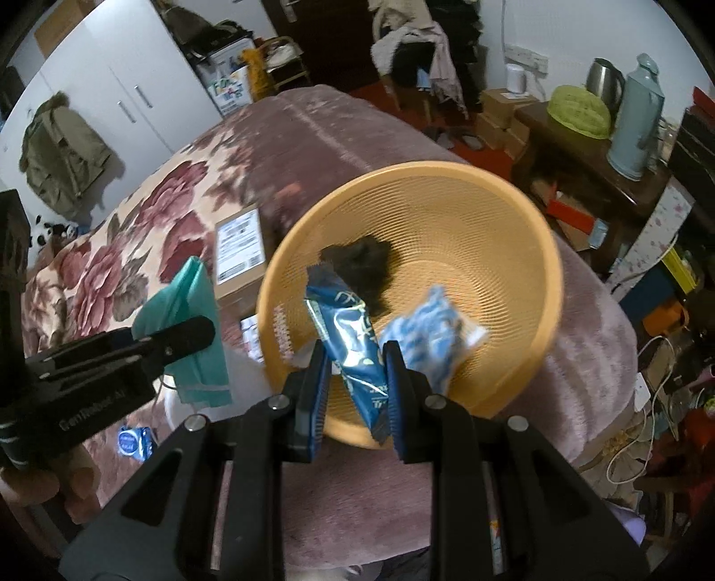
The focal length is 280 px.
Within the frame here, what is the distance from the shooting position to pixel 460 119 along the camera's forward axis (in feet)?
4.088

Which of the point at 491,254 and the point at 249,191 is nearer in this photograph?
the point at 491,254

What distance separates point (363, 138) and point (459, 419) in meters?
0.571

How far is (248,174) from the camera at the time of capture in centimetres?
58.1

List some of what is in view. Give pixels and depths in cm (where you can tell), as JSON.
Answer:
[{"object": "black cloth", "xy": [361, 262], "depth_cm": 30.5}, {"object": "blue-and-white wavy cloth", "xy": [425, 338]}, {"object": "shiny blue snack packet", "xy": [353, 338], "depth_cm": 10.4}, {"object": "basket", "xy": [514, 232], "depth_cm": 21.8}, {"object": "mask", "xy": [192, 313], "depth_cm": 13.8}]

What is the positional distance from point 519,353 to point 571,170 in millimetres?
1006

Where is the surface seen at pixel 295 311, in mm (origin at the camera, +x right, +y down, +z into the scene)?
(-63, 28, 293)

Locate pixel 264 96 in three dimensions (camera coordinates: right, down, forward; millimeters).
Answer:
(-544, -1156, 1333)

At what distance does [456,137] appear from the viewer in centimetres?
128.1

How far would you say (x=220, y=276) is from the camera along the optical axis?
1.140ft

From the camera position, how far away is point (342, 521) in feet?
0.662

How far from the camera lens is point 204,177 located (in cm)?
68.3

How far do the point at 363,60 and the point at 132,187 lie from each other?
2.018 meters

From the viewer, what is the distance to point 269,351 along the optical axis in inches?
9.23

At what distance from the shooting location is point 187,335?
0.412ft

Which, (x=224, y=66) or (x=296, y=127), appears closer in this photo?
(x=296, y=127)

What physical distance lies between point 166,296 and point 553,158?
1.132 meters
